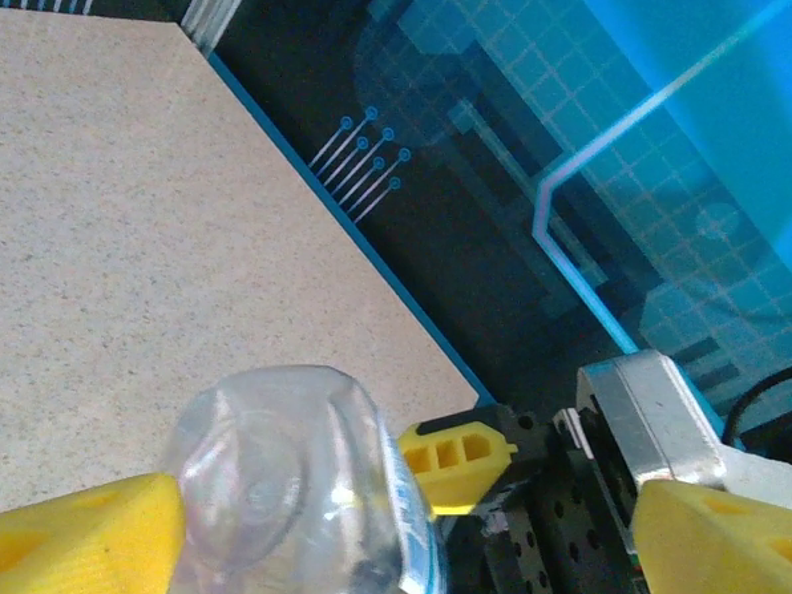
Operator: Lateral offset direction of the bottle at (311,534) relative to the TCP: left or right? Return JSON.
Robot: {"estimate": "left"}
